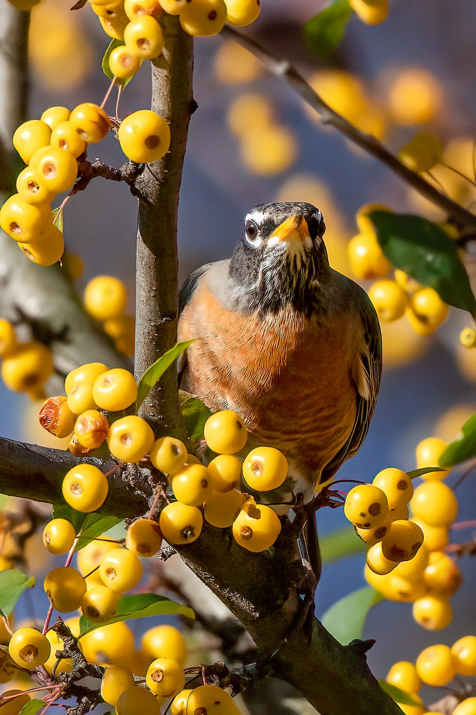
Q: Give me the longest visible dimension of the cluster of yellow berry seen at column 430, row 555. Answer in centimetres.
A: 8 cm.
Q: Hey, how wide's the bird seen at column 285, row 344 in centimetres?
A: 10 cm.
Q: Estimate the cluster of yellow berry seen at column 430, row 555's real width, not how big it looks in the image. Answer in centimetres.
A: 4 cm.
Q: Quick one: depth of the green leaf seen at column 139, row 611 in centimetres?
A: 41 cm.
